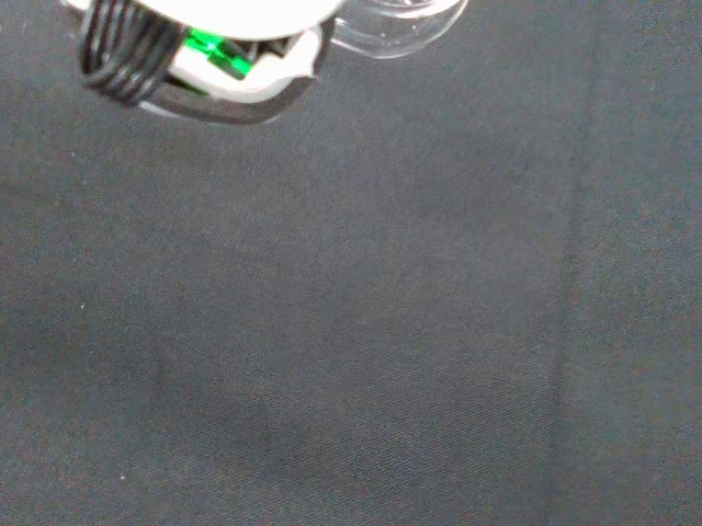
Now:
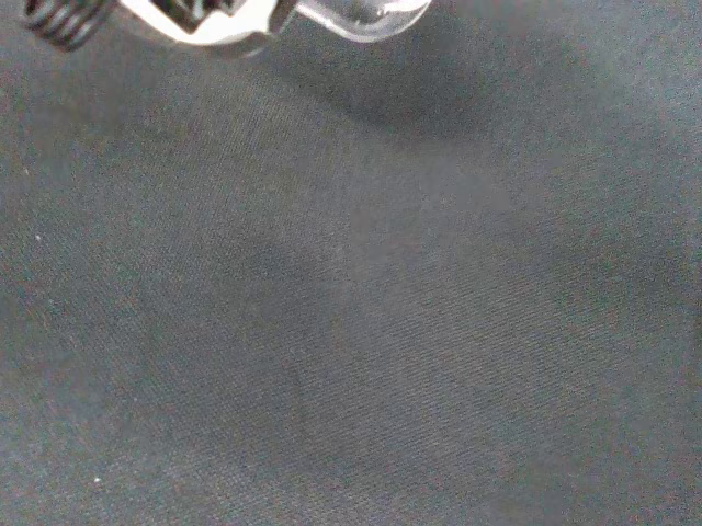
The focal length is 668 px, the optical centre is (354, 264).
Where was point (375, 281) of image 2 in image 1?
[325, 334]
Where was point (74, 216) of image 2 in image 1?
[107, 287]
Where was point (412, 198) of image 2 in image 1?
[354, 273]
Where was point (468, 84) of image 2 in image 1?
[398, 188]
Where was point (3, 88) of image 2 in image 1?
[57, 193]
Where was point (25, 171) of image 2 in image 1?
[73, 255]
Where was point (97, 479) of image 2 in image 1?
[122, 476]
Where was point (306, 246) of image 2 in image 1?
[275, 308]
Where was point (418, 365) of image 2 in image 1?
[354, 396]
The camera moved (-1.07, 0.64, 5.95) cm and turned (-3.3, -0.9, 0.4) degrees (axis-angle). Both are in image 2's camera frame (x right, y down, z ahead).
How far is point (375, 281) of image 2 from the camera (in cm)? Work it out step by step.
Same point in image 1: (325, 334)
Lens distortion: small
Without the rotation = (325, 334) rotated by (3.3, 0.9, -0.4) degrees = (336, 295)
Shift in x = 336 - 375 = -39 px
Pixels from centre = 336 - 354 = -18 px
Depth = (focal length × move right - pixels from centre × move ahead) / shift = (668 × (-1.07) - (-18) × 5.95) / (-39) = (-714.76 - (-107.1)) / (-39) = -607.66 / (-39) = 15.6 cm
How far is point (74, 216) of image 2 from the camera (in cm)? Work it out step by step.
Same point in image 1: (107, 287)
Lens distortion: small
Without the rotation = (107, 287) rotated by (3.3, 0.9, -0.4) degrees = (119, 250)
Shift in x = 119 - 74 = 45 px
Pixels from centre = 119 - 354 = -235 px
Depth = (focal length × move right - pixels from centre × move ahead) / shift = (668 × (-1.07) - (-235) × 5.95) / 45 = (-714.76 - (-1398.25)) / 45 = 683.49 / 45 = 15.2 cm
